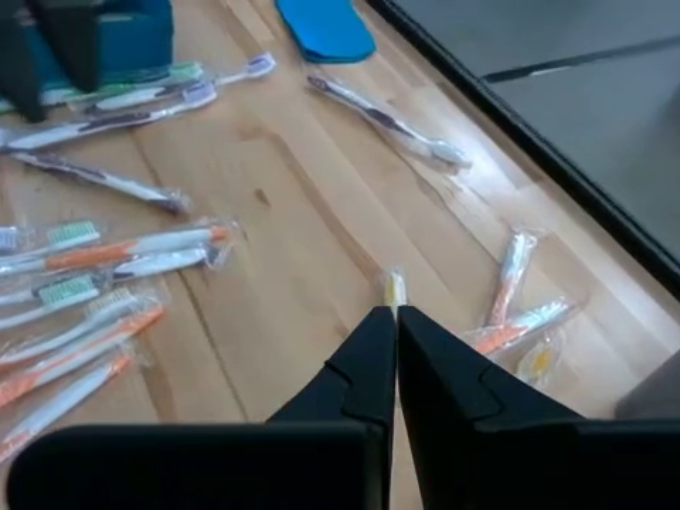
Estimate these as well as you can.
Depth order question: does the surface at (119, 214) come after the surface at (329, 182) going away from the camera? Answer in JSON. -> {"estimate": false}
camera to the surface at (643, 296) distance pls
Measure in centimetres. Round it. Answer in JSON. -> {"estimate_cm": 38}
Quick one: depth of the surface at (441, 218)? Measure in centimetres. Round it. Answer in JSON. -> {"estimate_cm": 40}
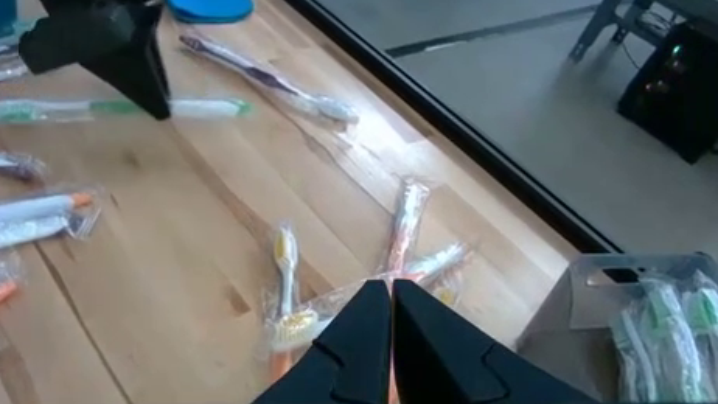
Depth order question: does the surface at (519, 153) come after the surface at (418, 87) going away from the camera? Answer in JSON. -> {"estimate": true}
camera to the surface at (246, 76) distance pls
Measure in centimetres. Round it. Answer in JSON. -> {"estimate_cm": 49}
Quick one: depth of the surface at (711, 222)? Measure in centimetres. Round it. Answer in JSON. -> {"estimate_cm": 218}
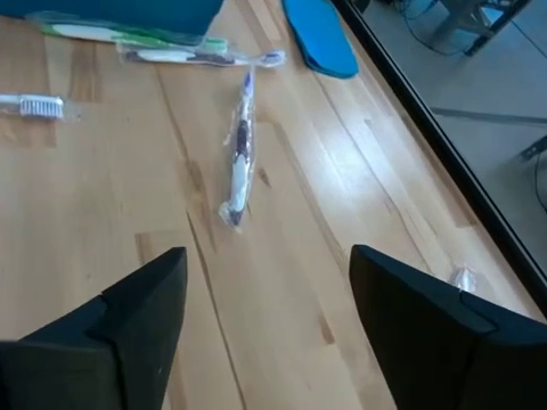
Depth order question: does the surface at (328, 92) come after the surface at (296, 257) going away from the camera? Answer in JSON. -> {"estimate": true}
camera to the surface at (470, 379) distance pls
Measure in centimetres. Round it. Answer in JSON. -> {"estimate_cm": 6}
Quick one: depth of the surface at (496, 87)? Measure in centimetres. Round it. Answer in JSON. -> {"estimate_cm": 320}
